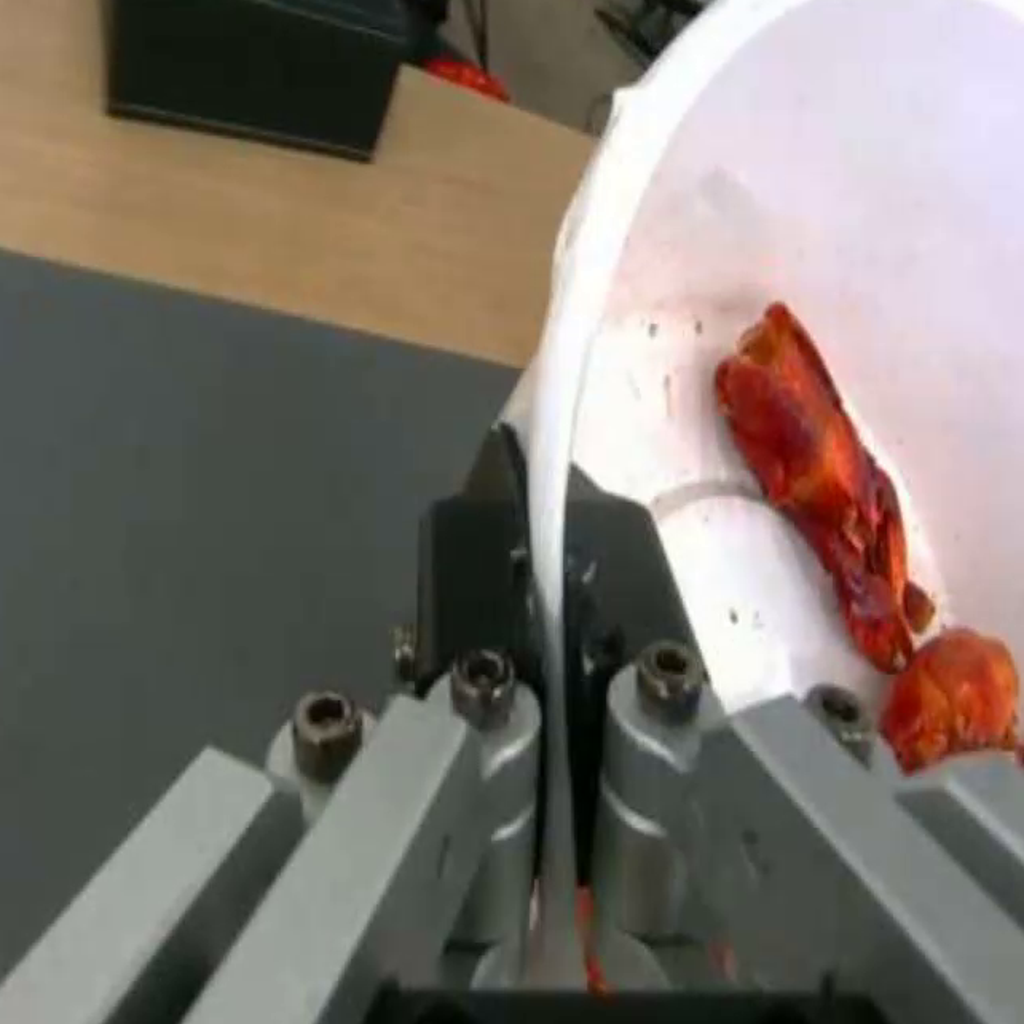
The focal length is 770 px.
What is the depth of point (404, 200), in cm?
63.5
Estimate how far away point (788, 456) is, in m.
0.203
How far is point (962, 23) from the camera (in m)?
0.162
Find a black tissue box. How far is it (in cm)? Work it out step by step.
Location: (254, 23)
Endpoints: (106, 34), (404, 34)
Apparent size = 404 - 106 = 298 px
Physical size: about 20.3 cm
Depth = focal length * physical size / apparent size = 770 * 20.3 / 298 = 52.5 cm
